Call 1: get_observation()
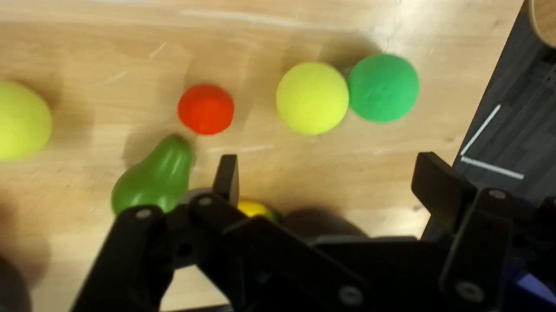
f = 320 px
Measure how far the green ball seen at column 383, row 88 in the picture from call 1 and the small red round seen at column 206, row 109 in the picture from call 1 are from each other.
approximately 14.4 centimeters
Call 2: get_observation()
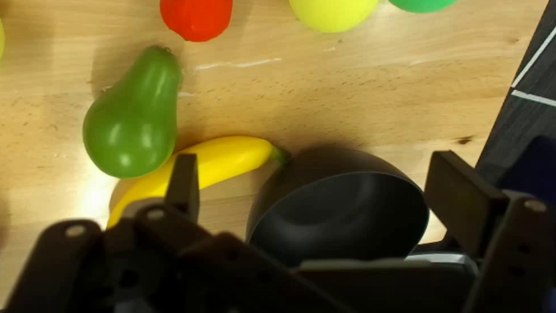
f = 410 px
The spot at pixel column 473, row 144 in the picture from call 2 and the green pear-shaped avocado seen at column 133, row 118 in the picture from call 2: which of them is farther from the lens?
the spot at pixel column 473, row 144 in the picture from call 2
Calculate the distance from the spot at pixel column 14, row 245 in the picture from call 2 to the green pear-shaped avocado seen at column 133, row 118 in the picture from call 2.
approximately 20.2 centimeters
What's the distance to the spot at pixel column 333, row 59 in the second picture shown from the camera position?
approximately 32.3 centimeters
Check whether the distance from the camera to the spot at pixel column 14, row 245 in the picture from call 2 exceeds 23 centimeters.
yep
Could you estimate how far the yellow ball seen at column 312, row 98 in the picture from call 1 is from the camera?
approximately 25.6 centimeters
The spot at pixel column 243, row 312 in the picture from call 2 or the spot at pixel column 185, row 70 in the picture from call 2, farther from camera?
the spot at pixel column 185, row 70 in the picture from call 2
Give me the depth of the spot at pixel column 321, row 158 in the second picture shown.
approximately 36.4 centimeters
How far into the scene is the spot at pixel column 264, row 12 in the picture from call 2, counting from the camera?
approximately 29.5 centimeters
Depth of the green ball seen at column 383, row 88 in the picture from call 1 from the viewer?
approximately 25.7 centimeters
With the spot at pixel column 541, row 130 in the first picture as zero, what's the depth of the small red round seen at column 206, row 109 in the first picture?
approximately -113.1 centimeters
